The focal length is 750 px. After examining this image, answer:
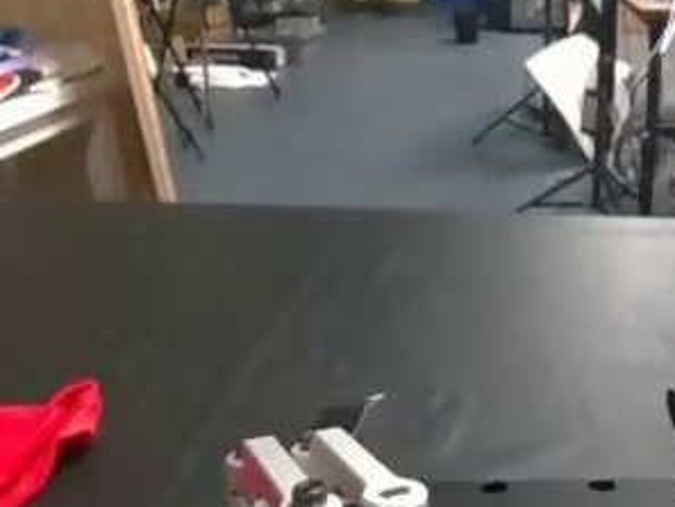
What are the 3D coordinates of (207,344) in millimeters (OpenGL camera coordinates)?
(-74, -54, -474)

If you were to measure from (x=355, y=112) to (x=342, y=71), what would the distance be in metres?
1.035

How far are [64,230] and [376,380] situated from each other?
34.3 cm

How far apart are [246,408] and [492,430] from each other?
0.427 feet

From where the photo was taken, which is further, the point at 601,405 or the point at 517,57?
the point at 517,57

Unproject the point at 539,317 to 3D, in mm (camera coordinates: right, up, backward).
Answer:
(127, -40, -458)

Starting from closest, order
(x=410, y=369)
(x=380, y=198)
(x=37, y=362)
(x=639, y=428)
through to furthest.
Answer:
(x=639, y=428) → (x=410, y=369) → (x=37, y=362) → (x=380, y=198)

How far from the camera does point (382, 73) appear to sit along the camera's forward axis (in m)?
4.794

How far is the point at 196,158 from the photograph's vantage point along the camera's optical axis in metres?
3.487

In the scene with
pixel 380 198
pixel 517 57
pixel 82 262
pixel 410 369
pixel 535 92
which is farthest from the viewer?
pixel 517 57

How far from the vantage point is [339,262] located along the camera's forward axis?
1.816ft

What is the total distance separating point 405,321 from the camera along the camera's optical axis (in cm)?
47.1

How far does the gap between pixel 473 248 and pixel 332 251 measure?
10.5 centimetres

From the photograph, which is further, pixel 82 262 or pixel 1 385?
pixel 82 262

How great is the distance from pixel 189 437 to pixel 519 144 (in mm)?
3110

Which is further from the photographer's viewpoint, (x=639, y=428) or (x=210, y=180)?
(x=210, y=180)

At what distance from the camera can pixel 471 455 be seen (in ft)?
1.163

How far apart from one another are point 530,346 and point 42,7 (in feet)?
4.487

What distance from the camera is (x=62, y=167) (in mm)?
1316

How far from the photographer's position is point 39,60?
1.212m

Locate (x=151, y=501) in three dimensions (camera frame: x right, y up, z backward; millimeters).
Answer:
(-80, -110, -360)

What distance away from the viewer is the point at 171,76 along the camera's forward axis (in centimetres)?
457.4

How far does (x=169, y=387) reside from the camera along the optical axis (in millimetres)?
440
